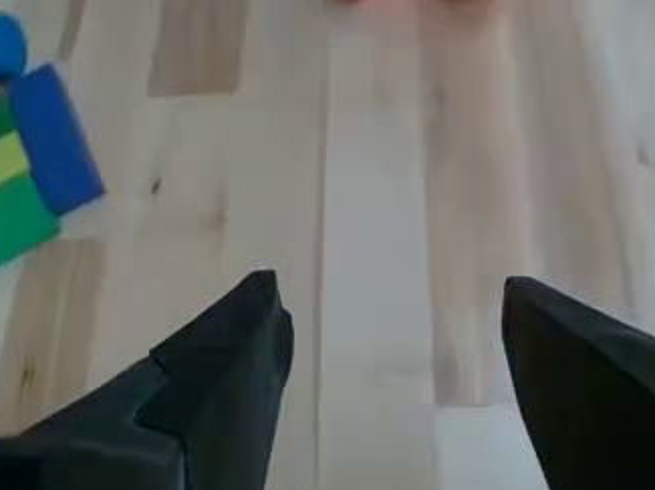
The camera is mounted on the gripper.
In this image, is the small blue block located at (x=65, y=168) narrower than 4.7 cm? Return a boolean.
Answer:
true
